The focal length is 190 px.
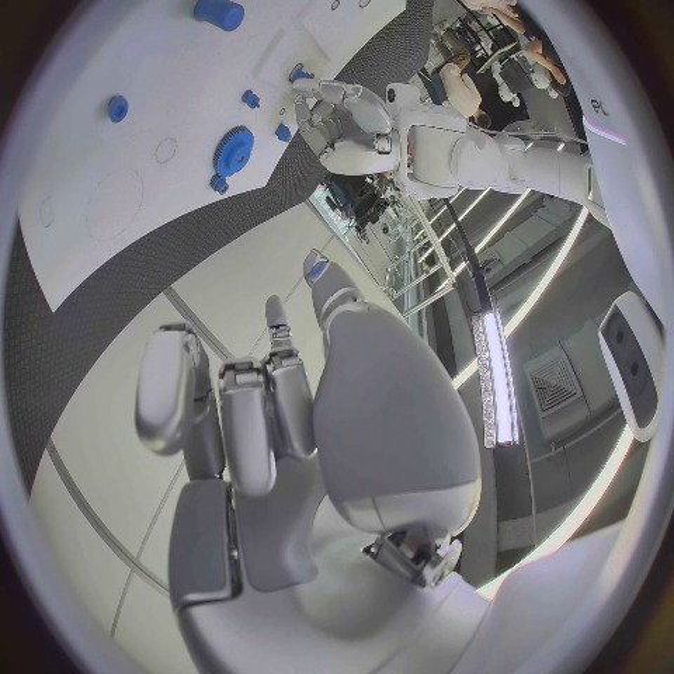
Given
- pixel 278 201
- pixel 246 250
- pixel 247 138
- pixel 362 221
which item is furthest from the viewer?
pixel 362 221

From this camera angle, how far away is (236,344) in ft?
3.415

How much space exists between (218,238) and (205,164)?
20.1cm

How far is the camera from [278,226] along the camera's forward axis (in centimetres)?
117.8

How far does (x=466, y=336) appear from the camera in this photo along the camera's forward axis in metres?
2.392

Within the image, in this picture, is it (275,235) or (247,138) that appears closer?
(247,138)

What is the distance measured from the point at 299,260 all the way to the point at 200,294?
0.727 m

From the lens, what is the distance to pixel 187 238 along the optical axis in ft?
0.808

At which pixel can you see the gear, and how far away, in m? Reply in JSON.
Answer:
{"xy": [235, 148], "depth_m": 0.173}

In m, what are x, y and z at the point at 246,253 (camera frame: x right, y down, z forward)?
(-0.511, -0.407, 1.046)

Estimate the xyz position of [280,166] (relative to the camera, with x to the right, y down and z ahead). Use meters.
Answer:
(-0.108, -0.292, 0.335)

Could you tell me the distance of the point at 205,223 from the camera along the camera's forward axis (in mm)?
268

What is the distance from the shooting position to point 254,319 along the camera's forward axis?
3.739 ft

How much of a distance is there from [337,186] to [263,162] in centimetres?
193.7

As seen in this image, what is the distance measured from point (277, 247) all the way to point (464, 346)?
2677 millimetres

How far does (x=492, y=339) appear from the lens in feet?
1.623

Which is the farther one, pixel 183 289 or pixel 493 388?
pixel 183 289

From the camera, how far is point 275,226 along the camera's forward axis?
1.163m
